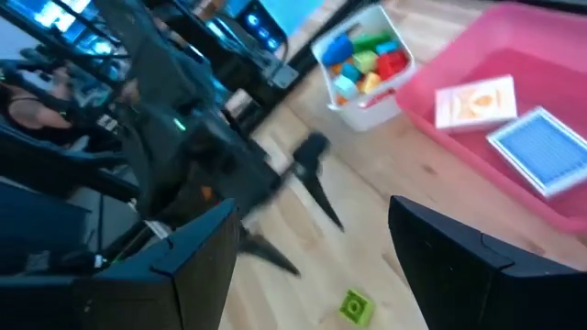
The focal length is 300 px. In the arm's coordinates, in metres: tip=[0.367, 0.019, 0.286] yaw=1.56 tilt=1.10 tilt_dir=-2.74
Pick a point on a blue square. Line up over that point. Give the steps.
Blue square: at (547, 151)
Where the gripper would land: (481, 310)
Offset right in the picture ≈ 0.111 m
Offset up in the picture ≈ 0.144 m
Picture right, in the arm's axes = (cos(yaw), sin(yaw)) = (cos(1.56), sin(1.56)) = (0.011, 1.000)
Picture up, in the arm's axes = (-sin(yaw), cos(yaw)) = (-1.000, 0.011)
Move = offset right × picture right + offset up × picture up = 0.111 × (0.011, 1.000) + 0.144 × (-1.000, 0.011) = (-0.143, 0.113) m
Target = tip + move = (0.367, 0.019) + (-0.143, 0.113) = (0.224, 0.132) m
Length of the move = √((-0.143)² + 0.113²) = 0.182 m
Lined up before the move (within 0.02 m)? 0.182 ≥ 0.02, so no
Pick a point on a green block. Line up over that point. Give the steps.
Green block: at (358, 308)
Where the gripper would land: (481, 310)
Offset right in the picture ≈ -0.127 m
Offset up in the picture ≈ 0.009 m
Picture right, in the arm's axes = (cos(yaw), sin(yaw)) = (cos(1.56), sin(1.56)) = (0.011, 1.000)
Picture up, in the arm's axes = (-sin(yaw), cos(yaw)) = (-1.000, 0.011)
Move = offset right × picture right + offset up × picture up = -0.127 × (0.011, 1.000) + 0.009 × (-1.000, 0.011) = (-0.010, -0.127) m
Target = tip + move = (0.367, 0.019) + (-0.010, -0.127) = (0.357, -0.108) m
Length of the move = √((-0.010)² + (-0.127)²) = 0.127 m
Lined up before the move (within 0.02 m)? 0.127 ≥ 0.02, so no
